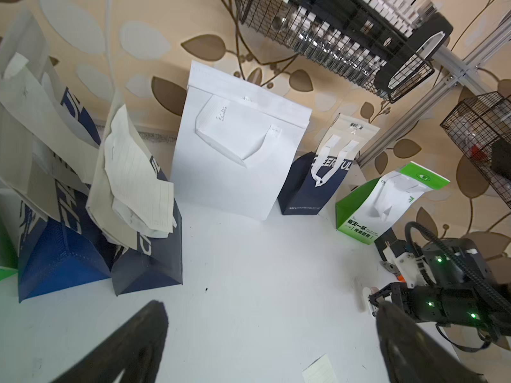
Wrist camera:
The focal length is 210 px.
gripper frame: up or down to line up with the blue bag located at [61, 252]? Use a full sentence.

In the end effector's frame, the vertical direction toward the blue bag located at [61, 252] is down.

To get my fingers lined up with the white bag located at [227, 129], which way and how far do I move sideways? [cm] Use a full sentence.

I need to move sideways to line up with the white bag located at [227, 129], and the move is 8.0 centimetres left.

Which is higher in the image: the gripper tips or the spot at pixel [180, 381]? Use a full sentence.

The gripper tips are higher in the image.

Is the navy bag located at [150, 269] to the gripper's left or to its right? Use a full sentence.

For alignment with the navy bag located at [150, 269], the direction of travel is left.

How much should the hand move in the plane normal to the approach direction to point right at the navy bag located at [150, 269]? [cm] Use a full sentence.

Aligning the claw with the navy bag located at [150, 269] in the gripper's own frame takes 17.3 centimetres left and 14.5 centimetres down.

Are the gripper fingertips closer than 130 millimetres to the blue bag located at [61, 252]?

No.

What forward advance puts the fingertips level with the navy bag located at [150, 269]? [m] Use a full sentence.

The forward distance from the fingertips along the gripper's axis to the navy bag located at [150, 269] is 0.165 metres.

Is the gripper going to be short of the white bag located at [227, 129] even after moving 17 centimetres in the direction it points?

Yes.

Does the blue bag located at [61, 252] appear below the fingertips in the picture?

No.

